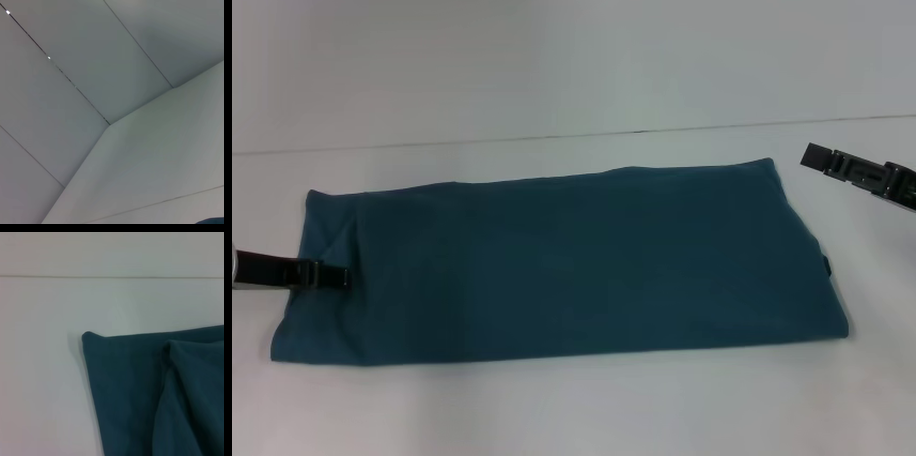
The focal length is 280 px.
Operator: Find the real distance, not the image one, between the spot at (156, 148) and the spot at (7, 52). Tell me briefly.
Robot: About 69.5 cm, straight-line.
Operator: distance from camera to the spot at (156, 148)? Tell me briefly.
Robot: Estimated at 75.2 cm.
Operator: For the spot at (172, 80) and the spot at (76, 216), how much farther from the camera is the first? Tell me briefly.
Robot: 29.4 cm behind.
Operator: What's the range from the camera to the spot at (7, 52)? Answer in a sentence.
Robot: I'd estimate 109.2 cm.
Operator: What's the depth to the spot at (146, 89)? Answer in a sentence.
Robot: That's 113.9 cm.
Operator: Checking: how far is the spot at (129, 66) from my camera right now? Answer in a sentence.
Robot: I'd say 111.0 cm.
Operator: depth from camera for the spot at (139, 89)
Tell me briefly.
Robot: 115.4 cm from the camera.
